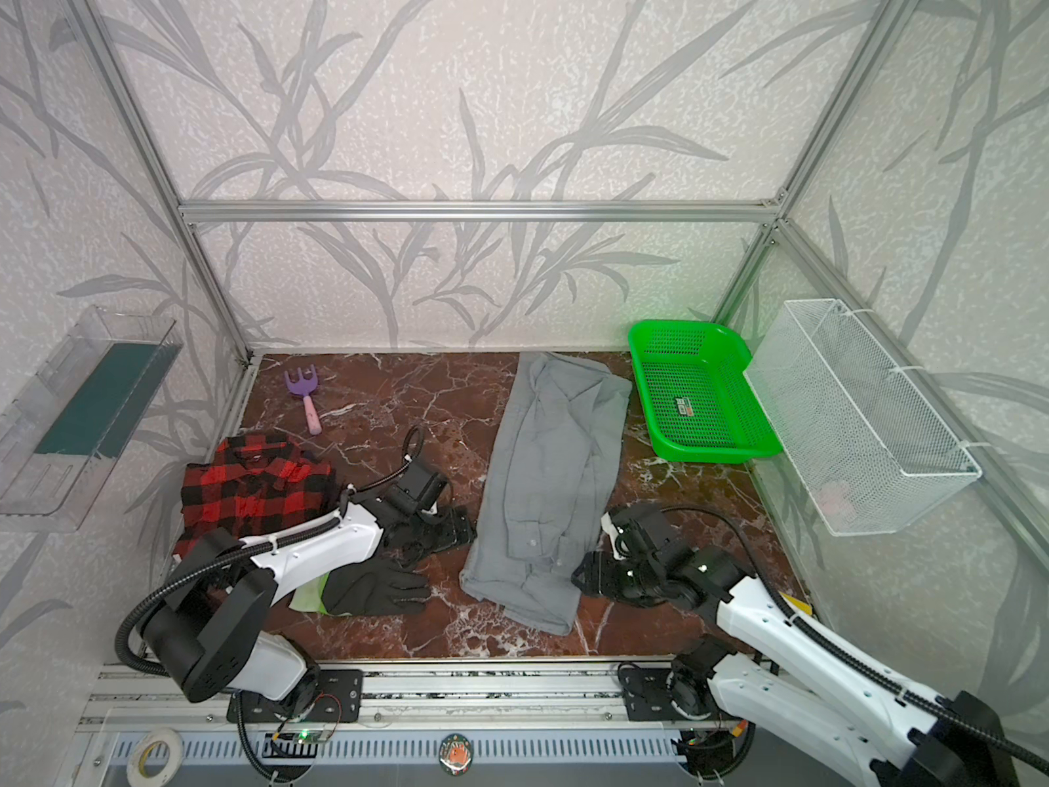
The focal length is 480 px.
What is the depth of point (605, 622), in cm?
83.3
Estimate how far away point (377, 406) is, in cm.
114.2
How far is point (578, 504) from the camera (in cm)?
96.5
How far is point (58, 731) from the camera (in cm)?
70.4
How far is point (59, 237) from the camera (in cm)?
70.9
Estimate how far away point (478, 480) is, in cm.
101.1
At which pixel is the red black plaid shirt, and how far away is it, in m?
(269, 477), 0.927 m
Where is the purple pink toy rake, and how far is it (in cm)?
(303, 386), 117.5 cm
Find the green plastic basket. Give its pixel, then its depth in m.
(701, 401), 1.144 m
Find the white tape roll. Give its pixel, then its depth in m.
(156, 756), 0.712 m
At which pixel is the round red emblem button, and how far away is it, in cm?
(456, 747), 71.0 cm
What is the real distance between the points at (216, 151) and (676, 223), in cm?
92.6
